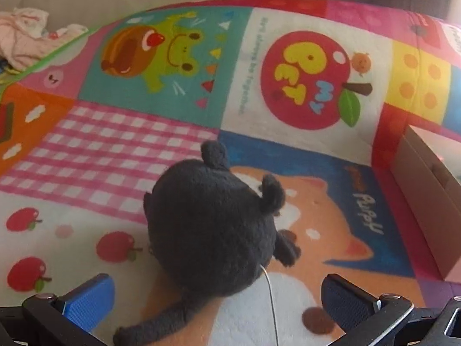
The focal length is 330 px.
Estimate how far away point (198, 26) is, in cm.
39.7
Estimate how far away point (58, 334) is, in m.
0.072
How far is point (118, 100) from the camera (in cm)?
40.0
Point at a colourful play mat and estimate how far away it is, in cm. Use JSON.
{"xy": [128, 153], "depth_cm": 33.4}
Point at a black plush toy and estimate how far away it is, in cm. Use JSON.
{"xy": [215, 226], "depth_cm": 16.6}
